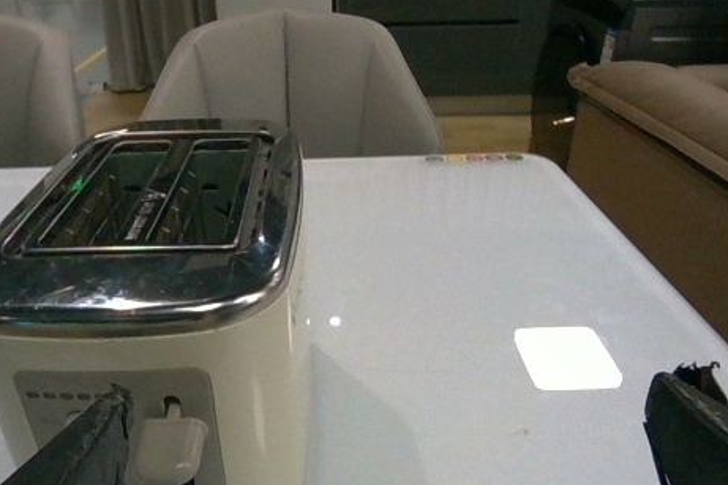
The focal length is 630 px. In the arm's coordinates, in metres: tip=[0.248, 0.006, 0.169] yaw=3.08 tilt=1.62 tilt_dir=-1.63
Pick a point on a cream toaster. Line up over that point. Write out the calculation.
Cream toaster: at (144, 342)
Where the gripper would land: below the image
Offset right in the image: about -0.077 m
Offset up in the image: about 0.126 m
Image right, in the arm's axes = (cos(yaw), sin(yaw)) = (cos(3.08), sin(3.08)) = (-0.998, 0.062)
Image up, in the arm's axes = (-sin(yaw), cos(yaw)) = (-0.062, -0.998)
Move = offset right * image right + offset up * image up = -0.077 * (-0.998, 0.062) + 0.126 * (-0.062, -0.998) = (0.069, -0.131) m
Goal = tip + move = (0.248, 0.006) + (0.069, -0.131) = (0.317, -0.125) m
Length of the move = sqrt(0.069^2 + (-0.131)^2) = 0.148 m
Lined up before the move (within 0.02 m)? 0.148 >= 0.02, so no
